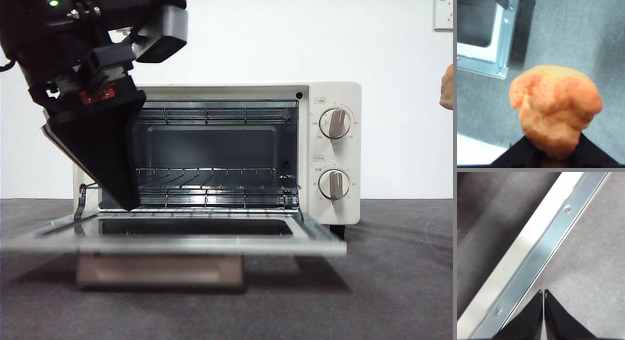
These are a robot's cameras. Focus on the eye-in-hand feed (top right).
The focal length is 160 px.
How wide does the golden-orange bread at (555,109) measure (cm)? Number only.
4.6
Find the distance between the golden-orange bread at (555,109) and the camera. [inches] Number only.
2.9
